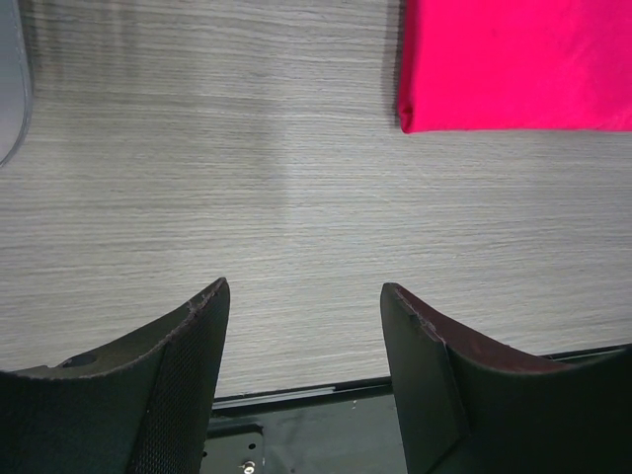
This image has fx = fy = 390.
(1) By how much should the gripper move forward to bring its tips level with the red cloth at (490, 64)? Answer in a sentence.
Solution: Ignoring sideways offset, the red cloth at (490, 64) is ahead of the fingertips along the gripper's pointing direction by 0.174 m.
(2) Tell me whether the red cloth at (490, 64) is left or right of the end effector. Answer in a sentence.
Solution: Relative to my fingers, the red cloth at (490, 64) is on my right.
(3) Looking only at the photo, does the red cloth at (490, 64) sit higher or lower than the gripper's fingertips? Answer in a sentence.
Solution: In the photo, the red cloth at (490, 64) appears higher than the gripper's fingertips.
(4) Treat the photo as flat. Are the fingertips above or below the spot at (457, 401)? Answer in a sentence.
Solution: In the photo, the fingertips are above the spot at (457, 401).
